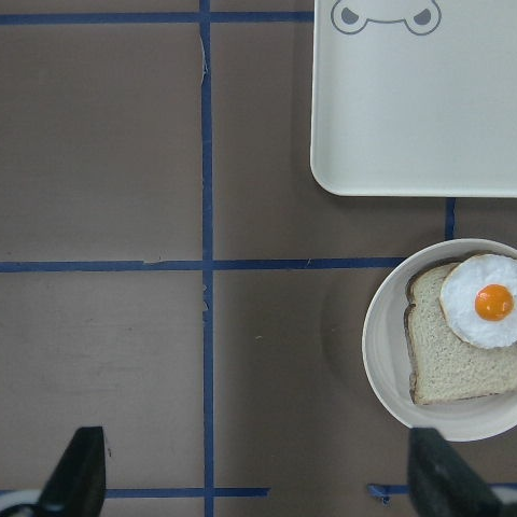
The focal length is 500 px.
Q1. If the hand keeps moving straight where it points, how far until the fingertips are level with the bread? (in centimetres) Tell me briefly.
A1. About 32.0 cm, forward only.

Q2. Which way is the plate located at (463,420) from the gripper, left or right? Tell me briefly.
A2. Confirmed: right.

Q3. fingers to the fried egg how far
(in centimetres) Tell me briefly.
A3. Distance is 39.6 cm.

Q4. How far forward, along the gripper's axis, is the plate located at (463,420) from the tips of the jaws? (in centimetres) Tell me briefly.
A4. About 32.4 cm.

Q5. Sideways, where's the bread compared to the fingertips? (in centimetres) Tell me briefly.
A5. Just about 21.7 cm to the right.

